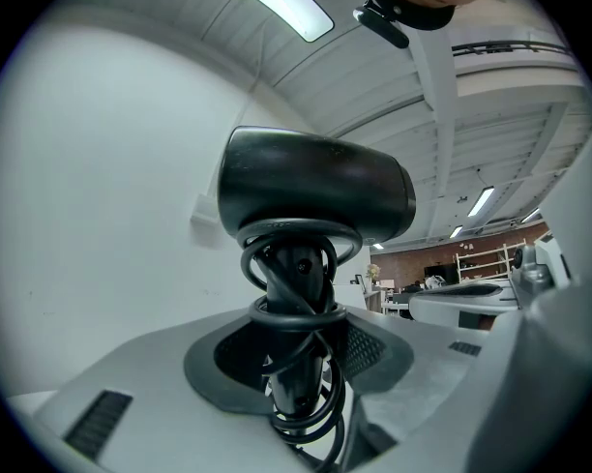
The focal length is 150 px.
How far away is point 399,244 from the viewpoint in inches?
181.36

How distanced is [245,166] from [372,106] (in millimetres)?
1643

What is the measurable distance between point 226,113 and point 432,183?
9.615ft

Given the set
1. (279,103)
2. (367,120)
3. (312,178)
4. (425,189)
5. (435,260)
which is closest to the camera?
(312,178)

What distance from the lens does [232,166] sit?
6.9 centimetres

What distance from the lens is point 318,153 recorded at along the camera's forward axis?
79 mm

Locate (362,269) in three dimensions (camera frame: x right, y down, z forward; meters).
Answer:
(0.770, 0.386, 1.593)

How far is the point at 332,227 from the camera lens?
0.280ft

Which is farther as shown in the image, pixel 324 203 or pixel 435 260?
pixel 435 260

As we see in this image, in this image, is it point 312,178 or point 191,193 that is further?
point 191,193

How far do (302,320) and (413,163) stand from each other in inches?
94.68

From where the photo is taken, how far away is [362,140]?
47.39 inches

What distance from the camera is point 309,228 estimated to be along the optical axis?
0.081 m

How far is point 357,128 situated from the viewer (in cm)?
123.3

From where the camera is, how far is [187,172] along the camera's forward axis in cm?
42.1

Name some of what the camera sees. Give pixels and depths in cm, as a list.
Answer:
- hair dryer [313, 192]: 8.1 cm

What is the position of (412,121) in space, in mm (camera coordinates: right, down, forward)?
(1066, -1063, 907)

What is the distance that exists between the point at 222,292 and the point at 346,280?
1.073 metres
